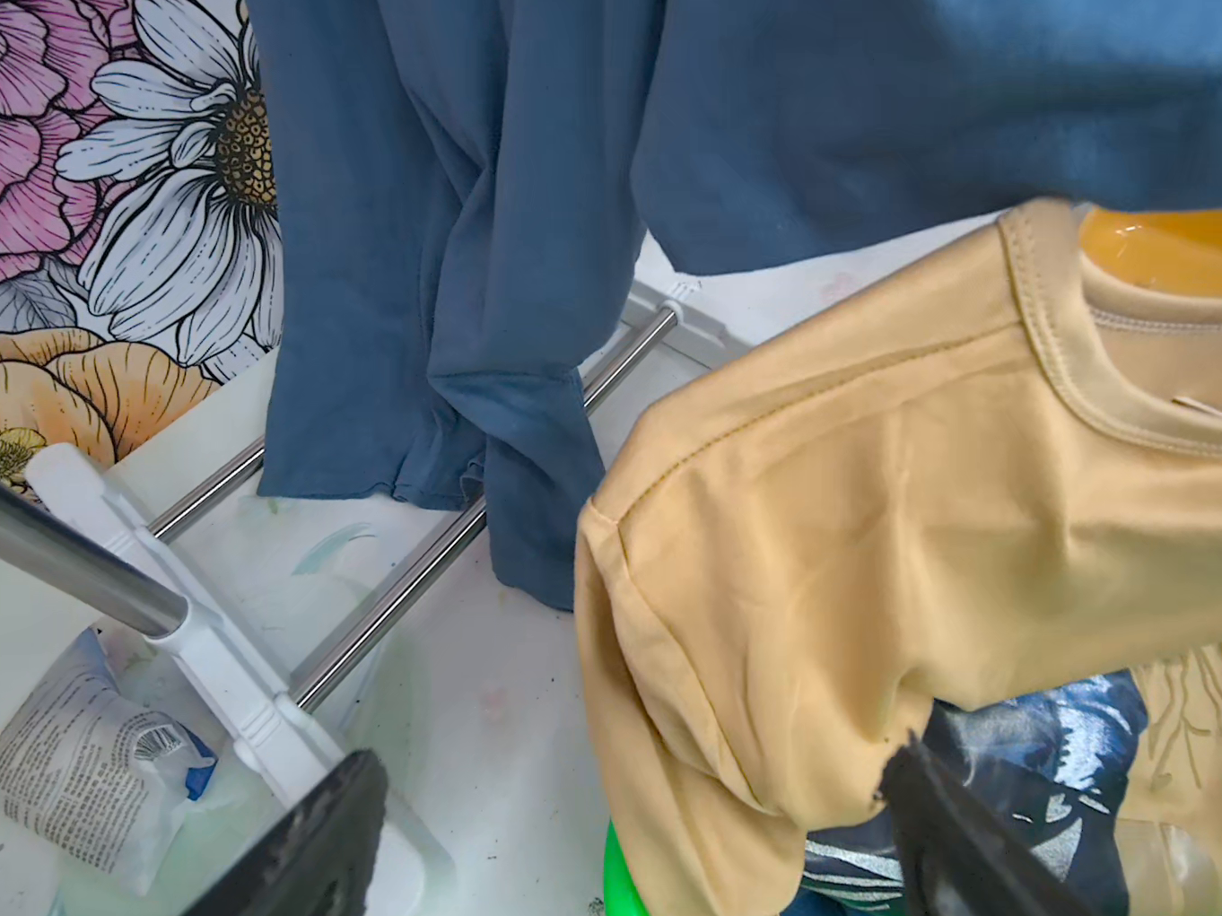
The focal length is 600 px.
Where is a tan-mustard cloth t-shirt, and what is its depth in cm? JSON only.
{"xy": [915, 513], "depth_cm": 16.3}
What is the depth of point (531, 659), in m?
0.36
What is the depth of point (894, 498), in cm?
16.1
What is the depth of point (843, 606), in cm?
17.2
